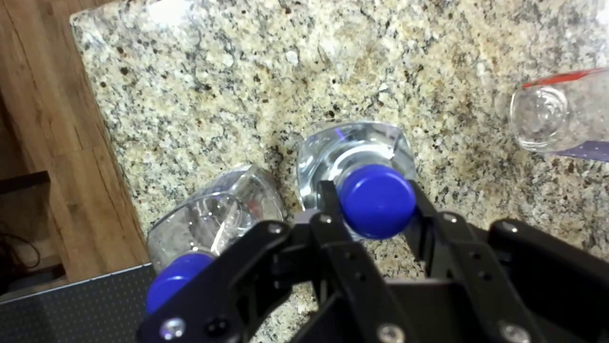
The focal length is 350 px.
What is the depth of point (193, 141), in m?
0.310
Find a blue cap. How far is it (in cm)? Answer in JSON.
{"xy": [378, 202], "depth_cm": 14.1}
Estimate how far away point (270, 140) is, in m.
0.312
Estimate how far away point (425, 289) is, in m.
0.093
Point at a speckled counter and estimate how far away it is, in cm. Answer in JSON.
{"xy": [213, 81], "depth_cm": 30.2}
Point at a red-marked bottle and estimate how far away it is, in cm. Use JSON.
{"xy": [575, 112], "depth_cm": 23.4}
